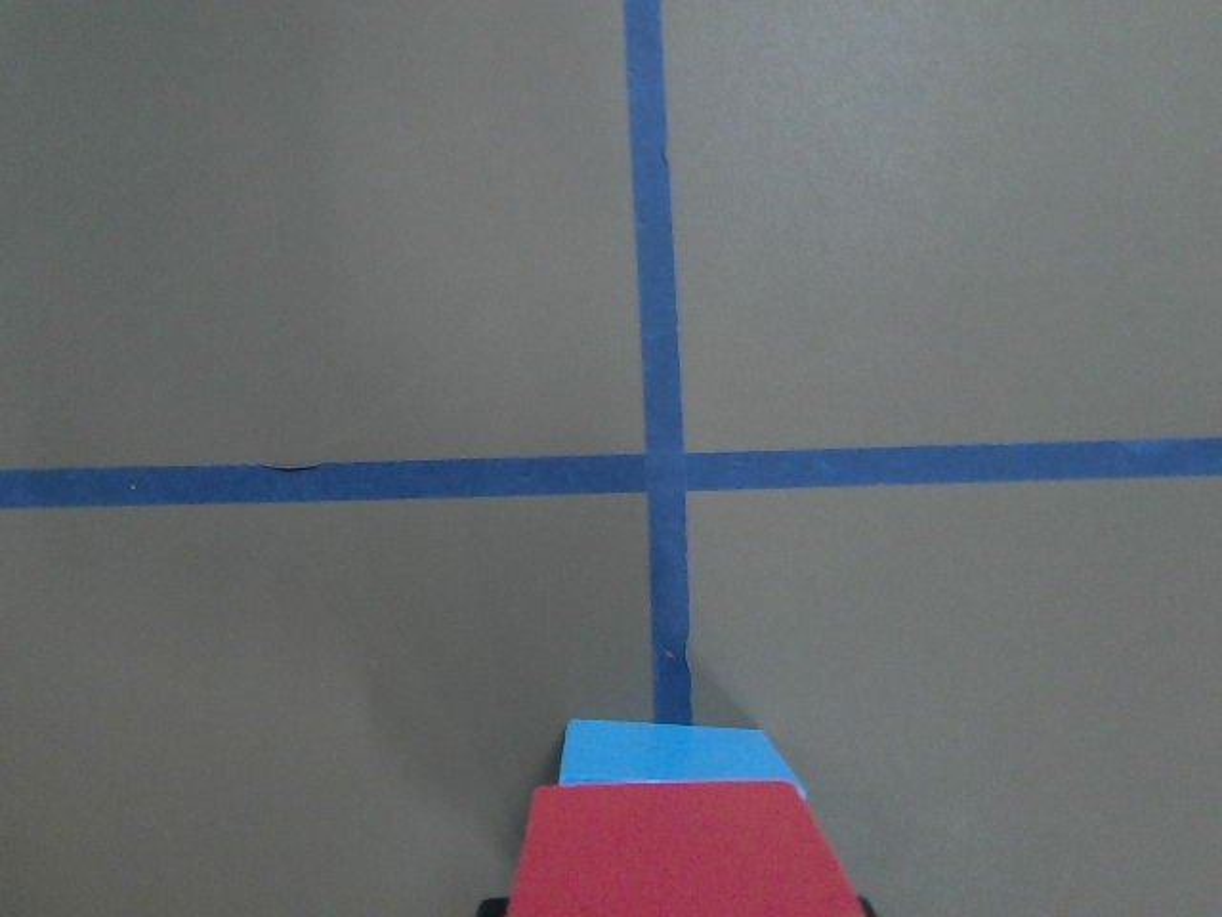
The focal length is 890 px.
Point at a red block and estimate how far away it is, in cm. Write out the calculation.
Location: (686, 849)
Endpoints: (524, 849), (829, 849)
Apparent span = 829 - 524 = 305 px
True span: about 4.8 cm
Distance from the camera = focal length * true span / apparent span = 890 * 4.8 / 305 = 14.0 cm
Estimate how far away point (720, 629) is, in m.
0.230
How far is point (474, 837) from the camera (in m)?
0.228
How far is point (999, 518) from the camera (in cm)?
23.2
